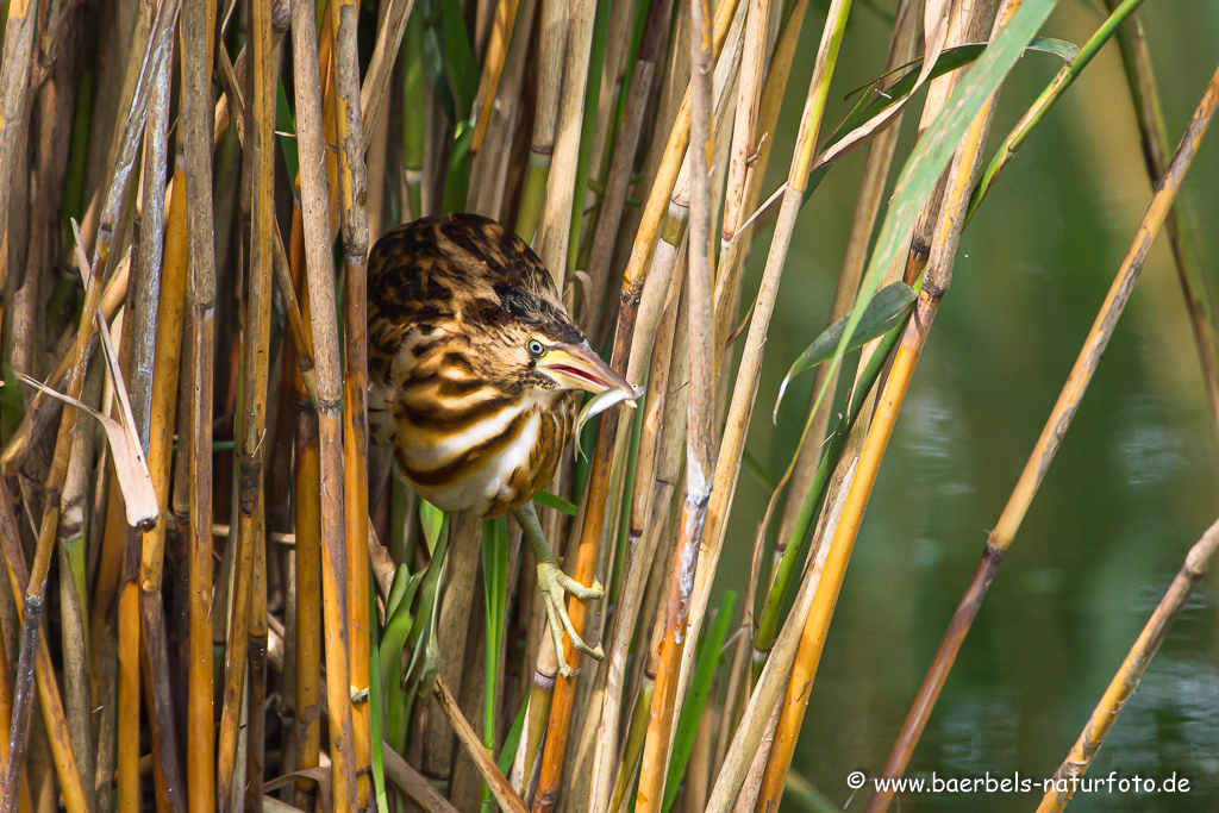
- Pixel (x=386, y=285) or pixel (x=70, y=95), farther from camera?
- Pixel (x=386, y=285).
- Camera distance of the bird located at (x=480, y=377)?
- 62.4cm.
- between pixel (x=339, y=418) and pixel (x=544, y=429) which is further from camera
- Pixel (x=544, y=429).
- Using depth, how far is the bird located at (x=480, y=377) from pixel (x=544, y=429)?
- 4.1cm.
- What is the distance between pixel (x=70, y=95) and pixel (x=339, y=418), measured point to point?
- 21.4cm.
